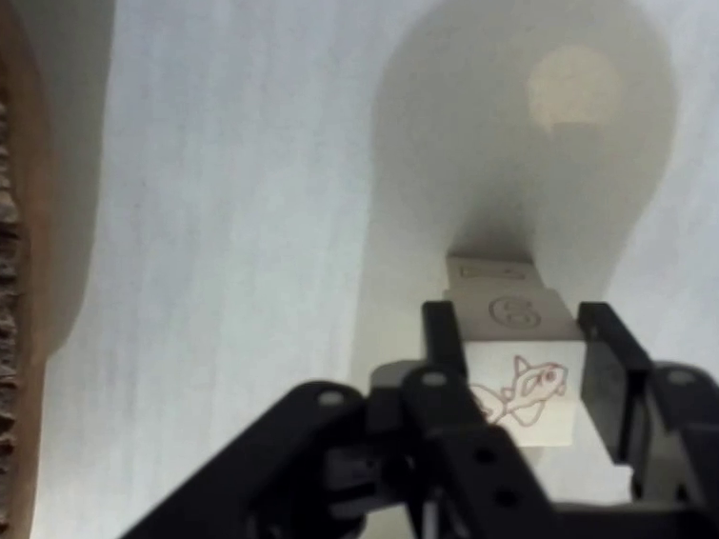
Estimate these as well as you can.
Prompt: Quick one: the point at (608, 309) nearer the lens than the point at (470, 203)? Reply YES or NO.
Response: YES

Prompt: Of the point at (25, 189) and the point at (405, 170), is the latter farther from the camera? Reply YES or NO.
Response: YES

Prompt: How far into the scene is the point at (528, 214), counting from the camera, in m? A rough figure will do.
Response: 0.21

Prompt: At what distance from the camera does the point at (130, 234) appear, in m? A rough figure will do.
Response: 0.22

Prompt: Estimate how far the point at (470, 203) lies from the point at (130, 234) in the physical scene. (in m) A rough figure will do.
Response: 0.11

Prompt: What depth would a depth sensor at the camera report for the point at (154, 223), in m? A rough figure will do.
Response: 0.22

